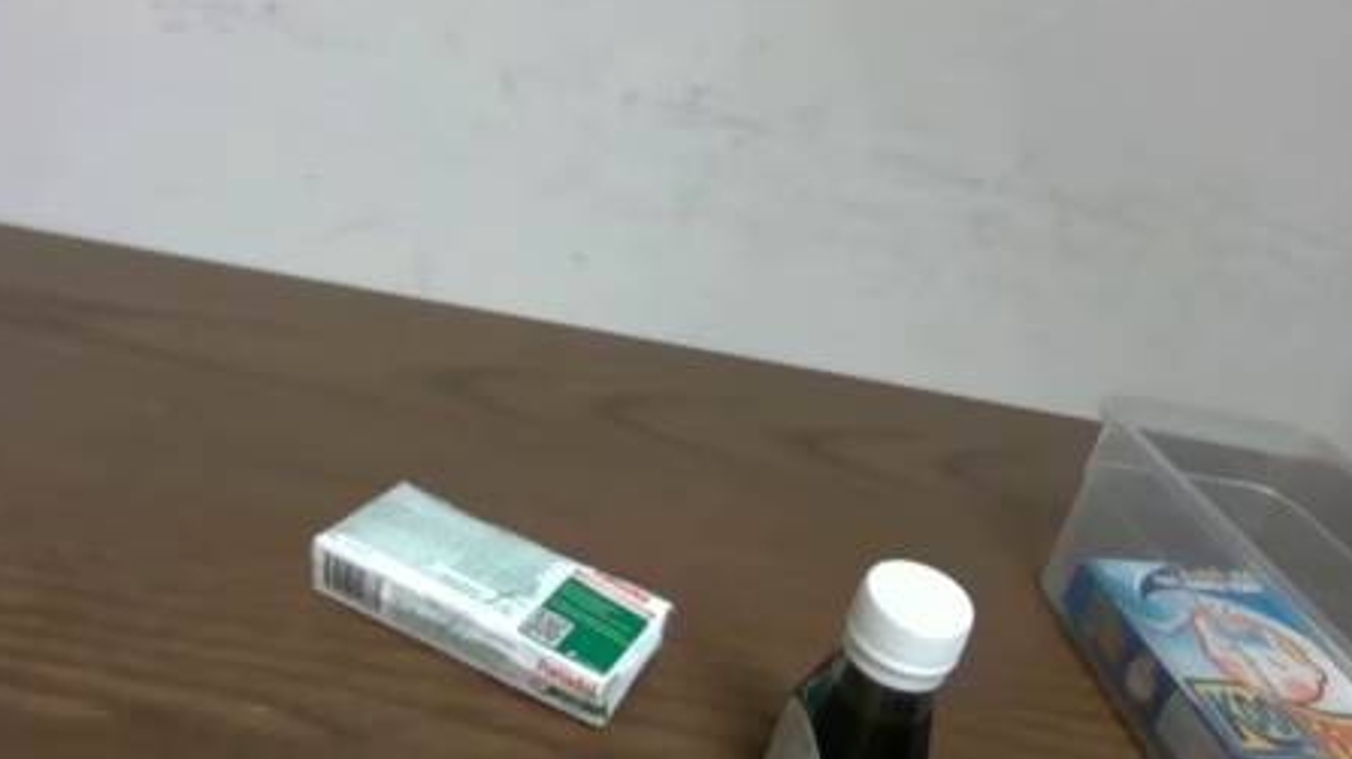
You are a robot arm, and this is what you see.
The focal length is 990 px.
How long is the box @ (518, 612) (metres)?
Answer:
0.121
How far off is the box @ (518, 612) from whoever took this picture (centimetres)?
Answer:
33.5
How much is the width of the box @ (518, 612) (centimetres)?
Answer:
4.9
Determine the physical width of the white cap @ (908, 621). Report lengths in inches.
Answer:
1.1
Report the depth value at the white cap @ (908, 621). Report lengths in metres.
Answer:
0.243
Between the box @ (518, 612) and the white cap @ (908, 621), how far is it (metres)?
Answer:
0.147
